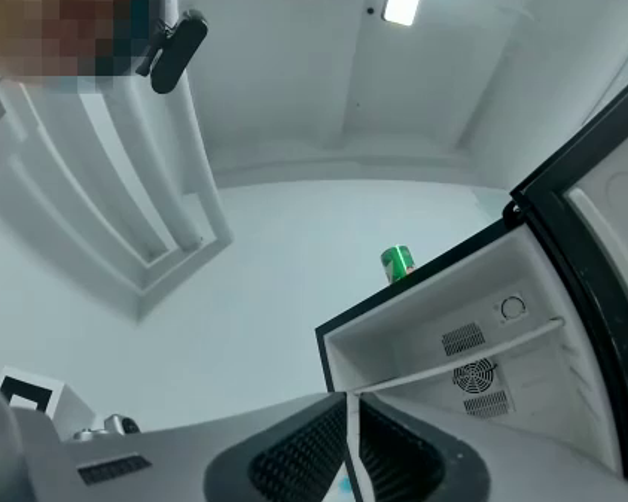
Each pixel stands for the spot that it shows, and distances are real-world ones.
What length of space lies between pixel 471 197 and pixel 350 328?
1962 millimetres

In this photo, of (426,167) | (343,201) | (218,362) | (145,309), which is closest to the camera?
(218,362)

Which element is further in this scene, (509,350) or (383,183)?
(383,183)

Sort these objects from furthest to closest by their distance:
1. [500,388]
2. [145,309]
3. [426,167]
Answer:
[426,167] > [145,309] > [500,388]

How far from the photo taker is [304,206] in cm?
155.2

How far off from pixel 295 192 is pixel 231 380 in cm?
125.9

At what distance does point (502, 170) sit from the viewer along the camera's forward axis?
73.50 inches

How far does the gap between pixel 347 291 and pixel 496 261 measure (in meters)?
0.92

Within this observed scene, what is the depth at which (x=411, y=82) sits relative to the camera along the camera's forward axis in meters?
1.86

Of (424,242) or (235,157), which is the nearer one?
(424,242)

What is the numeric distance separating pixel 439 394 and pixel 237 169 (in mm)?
2224

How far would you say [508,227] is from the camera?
209mm

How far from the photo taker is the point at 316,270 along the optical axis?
3.986ft

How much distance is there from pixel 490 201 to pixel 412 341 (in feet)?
6.38

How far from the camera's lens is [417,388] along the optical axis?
0.41m

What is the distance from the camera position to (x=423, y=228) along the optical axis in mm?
1425

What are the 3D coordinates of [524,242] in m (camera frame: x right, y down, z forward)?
(0.236, -0.019, 0.192)

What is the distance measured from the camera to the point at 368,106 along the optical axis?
2.08 m

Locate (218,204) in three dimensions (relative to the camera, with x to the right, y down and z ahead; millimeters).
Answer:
(-479, -235, 1125)

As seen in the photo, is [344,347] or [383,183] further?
[383,183]

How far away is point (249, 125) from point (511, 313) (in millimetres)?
2457

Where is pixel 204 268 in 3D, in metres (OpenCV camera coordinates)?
(-0.617, 0.087, 1.244)

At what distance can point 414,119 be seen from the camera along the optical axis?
85.85 inches
